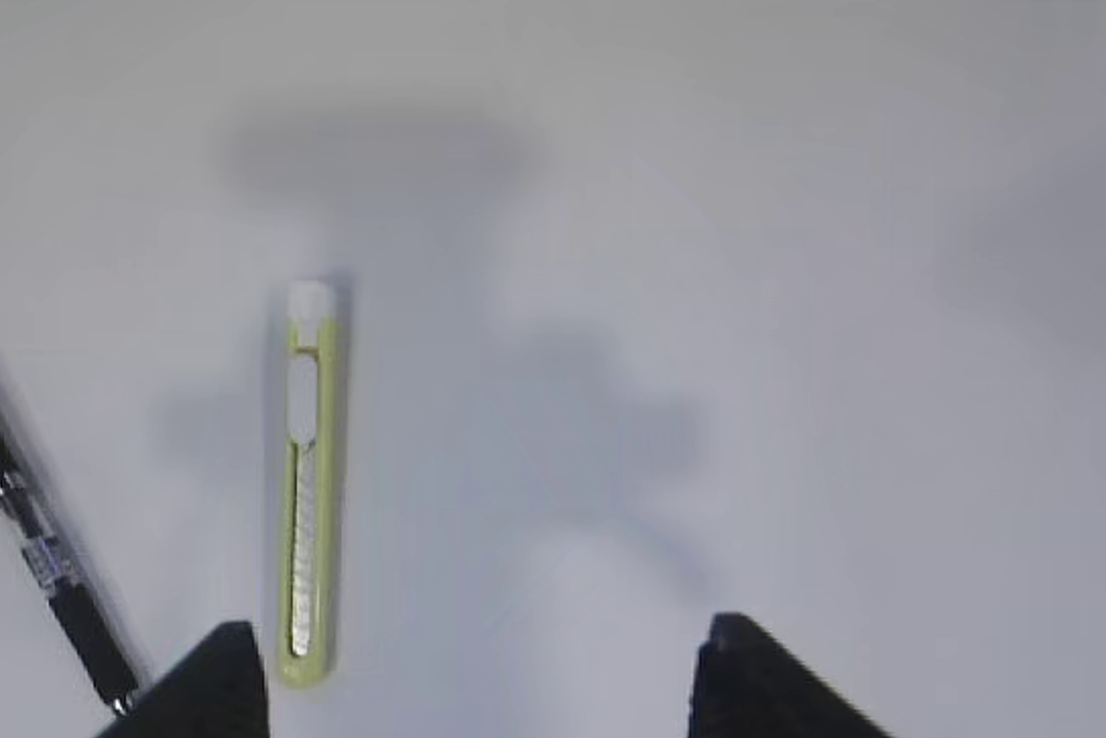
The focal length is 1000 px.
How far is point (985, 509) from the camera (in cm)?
28.6
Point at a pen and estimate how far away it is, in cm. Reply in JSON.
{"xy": [53, 566], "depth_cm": 31.0}
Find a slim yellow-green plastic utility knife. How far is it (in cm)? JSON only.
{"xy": [310, 511], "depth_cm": 30.7}
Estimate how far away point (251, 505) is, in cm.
31.6
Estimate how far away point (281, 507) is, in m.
0.31
